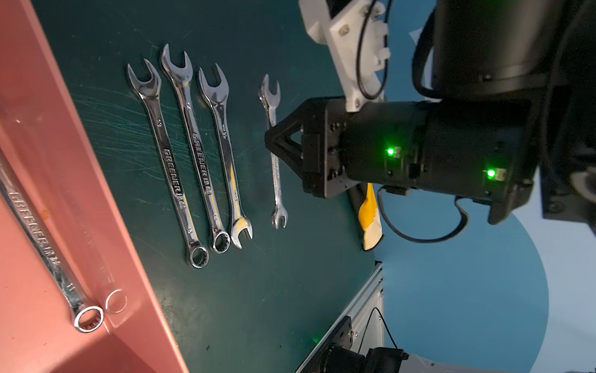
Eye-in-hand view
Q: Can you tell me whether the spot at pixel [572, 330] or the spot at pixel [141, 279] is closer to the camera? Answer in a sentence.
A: I'd say the spot at pixel [141, 279].
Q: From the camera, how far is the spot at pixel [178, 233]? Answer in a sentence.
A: The depth is 9.4in.
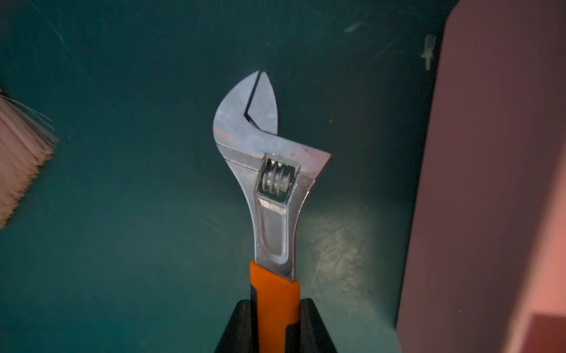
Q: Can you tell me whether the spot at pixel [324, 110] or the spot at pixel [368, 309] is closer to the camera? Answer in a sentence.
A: I'd say the spot at pixel [324, 110].
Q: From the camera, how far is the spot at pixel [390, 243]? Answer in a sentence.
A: The depth is 5.6in.
